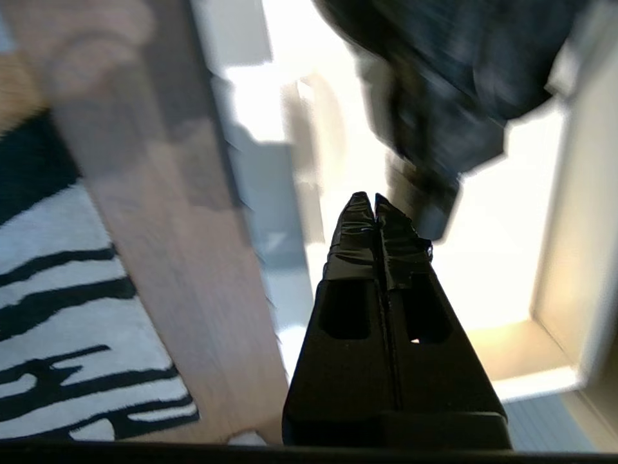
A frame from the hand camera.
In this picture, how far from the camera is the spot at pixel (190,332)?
That's 70.6 centimetres.
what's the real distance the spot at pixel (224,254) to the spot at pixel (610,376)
roughly 51.0 centimetres
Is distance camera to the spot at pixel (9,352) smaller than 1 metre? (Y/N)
Y
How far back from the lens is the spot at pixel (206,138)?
It's 55.5 centimetres away.
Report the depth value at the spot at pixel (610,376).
Maybe 28.6 centimetres.
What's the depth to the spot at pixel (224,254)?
I'd say 65.1 centimetres.
